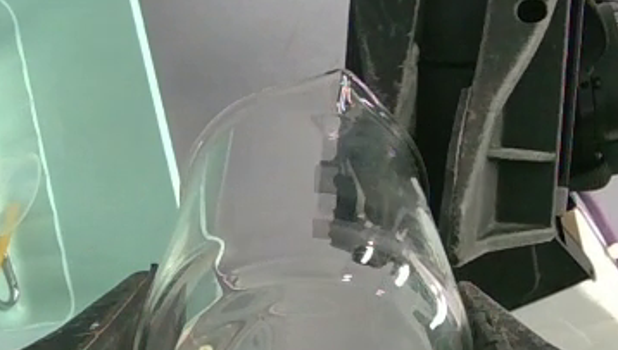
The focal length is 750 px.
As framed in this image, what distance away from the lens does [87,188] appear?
554 mm

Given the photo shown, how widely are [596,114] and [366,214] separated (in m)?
0.206

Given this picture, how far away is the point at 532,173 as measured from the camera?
210mm

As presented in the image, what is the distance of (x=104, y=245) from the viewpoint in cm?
54.5

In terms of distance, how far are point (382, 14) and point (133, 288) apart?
11.1cm

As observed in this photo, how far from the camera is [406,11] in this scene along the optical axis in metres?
0.204

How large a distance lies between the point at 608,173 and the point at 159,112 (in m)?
0.327

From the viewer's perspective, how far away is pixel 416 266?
107 millimetres

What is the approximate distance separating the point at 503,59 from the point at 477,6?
39mm

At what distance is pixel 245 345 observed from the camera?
0.104 m

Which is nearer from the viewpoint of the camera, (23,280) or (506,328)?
(506,328)

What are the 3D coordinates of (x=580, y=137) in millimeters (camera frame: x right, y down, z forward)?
(110, -15, 300)

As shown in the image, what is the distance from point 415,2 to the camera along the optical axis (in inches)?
8.07

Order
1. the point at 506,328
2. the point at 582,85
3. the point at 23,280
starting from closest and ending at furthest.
1. the point at 506,328
2. the point at 582,85
3. the point at 23,280

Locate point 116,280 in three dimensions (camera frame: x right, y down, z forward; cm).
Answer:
(-13.9, 7.6, 53.8)

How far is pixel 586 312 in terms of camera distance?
0.373 meters

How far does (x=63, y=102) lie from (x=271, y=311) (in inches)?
19.83

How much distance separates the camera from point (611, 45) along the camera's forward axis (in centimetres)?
28.5

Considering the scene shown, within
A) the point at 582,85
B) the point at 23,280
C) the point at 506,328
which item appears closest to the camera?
the point at 506,328

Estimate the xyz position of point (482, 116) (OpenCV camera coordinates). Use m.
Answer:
(0.041, -0.014, 0.178)
